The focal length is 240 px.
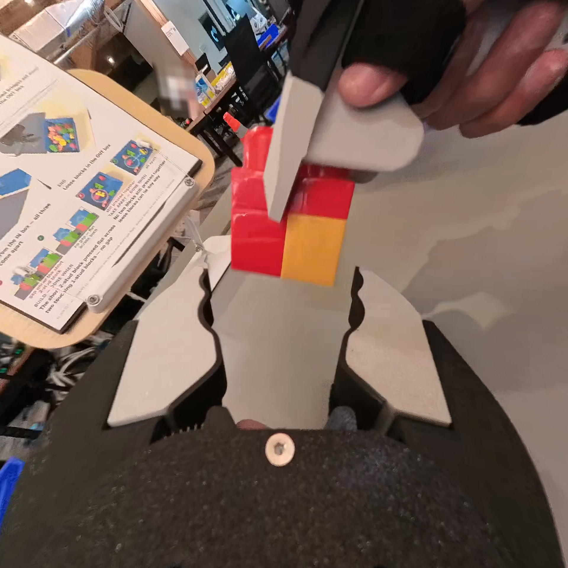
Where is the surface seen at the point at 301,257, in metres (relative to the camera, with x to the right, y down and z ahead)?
(0.010, -0.015, 0.132)

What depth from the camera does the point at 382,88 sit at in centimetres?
8.7

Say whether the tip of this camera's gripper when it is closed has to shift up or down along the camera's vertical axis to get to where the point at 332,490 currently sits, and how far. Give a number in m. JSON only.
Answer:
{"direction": "down", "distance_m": 0.047}

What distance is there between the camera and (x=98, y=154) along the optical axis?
0.32 m

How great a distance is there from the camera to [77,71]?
0.33 metres

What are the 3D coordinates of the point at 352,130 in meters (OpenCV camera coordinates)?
(0.028, -0.063, 0.098)

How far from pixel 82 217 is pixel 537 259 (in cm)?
44.9

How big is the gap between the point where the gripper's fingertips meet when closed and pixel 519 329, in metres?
0.15

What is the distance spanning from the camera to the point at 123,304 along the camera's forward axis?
163.6cm

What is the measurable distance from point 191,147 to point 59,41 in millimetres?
6189

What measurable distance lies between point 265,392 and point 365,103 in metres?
0.23

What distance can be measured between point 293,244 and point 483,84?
0.11 m

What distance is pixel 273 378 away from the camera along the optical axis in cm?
23.3

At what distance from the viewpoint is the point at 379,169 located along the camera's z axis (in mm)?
102

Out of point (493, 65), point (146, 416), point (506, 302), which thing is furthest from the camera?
point (506, 302)

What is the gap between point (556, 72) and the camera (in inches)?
3.78

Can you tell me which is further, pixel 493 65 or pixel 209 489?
pixel 493 65

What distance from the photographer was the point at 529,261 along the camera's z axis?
159mm

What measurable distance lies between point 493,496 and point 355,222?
265 mm

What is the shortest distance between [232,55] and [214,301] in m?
2.84

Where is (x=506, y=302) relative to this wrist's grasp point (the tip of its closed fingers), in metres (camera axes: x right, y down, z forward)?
(0.145, 0.022, 0.011)

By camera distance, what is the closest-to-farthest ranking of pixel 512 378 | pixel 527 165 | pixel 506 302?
pixel 512 378, pixel 506 302, pixel 527 165

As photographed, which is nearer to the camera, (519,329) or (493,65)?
(493,65)

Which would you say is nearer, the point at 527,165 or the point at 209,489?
the point at 209,489

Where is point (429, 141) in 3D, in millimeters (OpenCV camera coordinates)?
(170, -166, 279)

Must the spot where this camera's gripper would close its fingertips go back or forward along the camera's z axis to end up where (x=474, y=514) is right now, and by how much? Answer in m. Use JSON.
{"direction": "back", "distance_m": 0.102}

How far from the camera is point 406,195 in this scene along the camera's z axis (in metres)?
0.26
